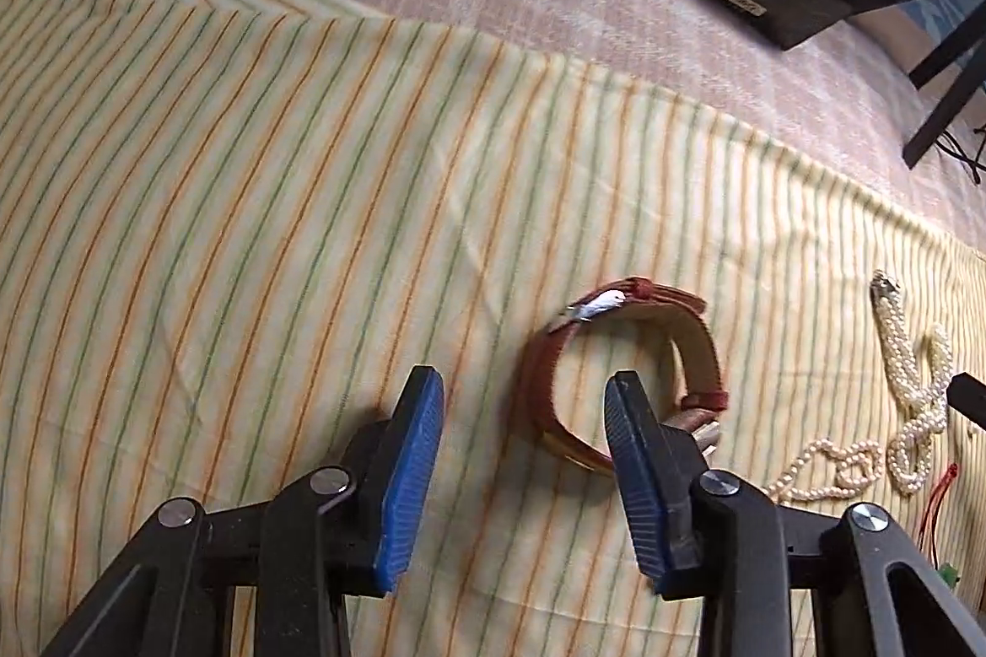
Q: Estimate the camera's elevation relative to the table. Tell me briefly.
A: The lens's height over the table is 14.0cm.
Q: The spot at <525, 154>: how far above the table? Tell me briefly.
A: The spot at <525, 154> is 0.0cm above the table.
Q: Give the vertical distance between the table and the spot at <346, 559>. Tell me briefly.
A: The spot at <346, 559> is 6.2cm above the table.
